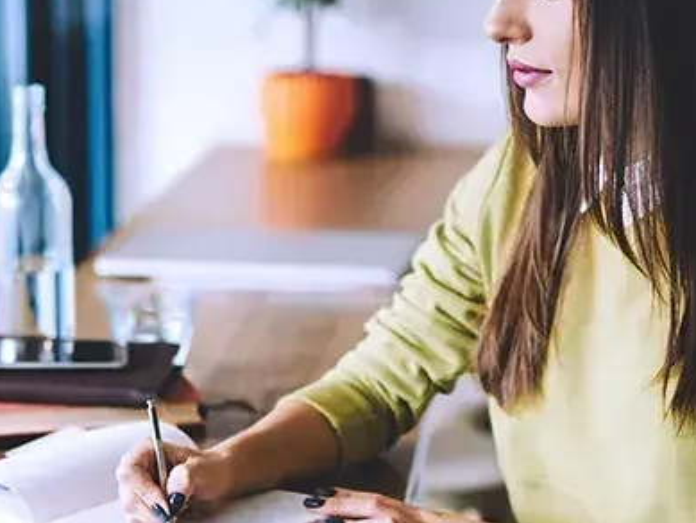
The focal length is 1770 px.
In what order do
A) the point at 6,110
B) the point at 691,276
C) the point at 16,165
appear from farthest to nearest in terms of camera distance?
the point at 6,110 → the point at 16,165 → the point at 691,276

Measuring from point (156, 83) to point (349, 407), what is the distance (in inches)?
65.4

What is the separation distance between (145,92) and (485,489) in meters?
0.92

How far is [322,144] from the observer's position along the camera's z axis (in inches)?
116

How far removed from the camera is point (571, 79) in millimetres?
1367

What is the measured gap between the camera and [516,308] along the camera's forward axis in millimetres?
1487

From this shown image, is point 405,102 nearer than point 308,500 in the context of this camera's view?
No

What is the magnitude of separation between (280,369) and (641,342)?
0.50m

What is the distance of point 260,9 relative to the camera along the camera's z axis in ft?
9.92

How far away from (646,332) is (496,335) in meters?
0.15

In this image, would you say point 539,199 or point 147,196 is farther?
point 147,196

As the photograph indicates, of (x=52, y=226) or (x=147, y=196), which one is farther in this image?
(x=147, y=196)

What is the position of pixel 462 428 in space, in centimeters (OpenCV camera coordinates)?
(18, 27, 285)

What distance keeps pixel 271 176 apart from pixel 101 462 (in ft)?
4.80

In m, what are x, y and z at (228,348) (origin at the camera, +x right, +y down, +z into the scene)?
(-0.13, 0.09, 1.89)

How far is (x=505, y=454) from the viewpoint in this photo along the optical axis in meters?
1.52

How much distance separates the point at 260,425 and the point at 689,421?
347 mm

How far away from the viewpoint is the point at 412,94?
3.04 meters

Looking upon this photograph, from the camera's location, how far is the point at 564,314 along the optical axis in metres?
1.46

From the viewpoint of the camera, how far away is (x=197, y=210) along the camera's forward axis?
2.53 m

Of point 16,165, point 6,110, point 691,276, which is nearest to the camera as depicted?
point 691,276

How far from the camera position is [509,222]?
5.08 feet

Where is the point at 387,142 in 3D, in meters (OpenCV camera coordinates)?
(0.07, -0.21, 3.06)
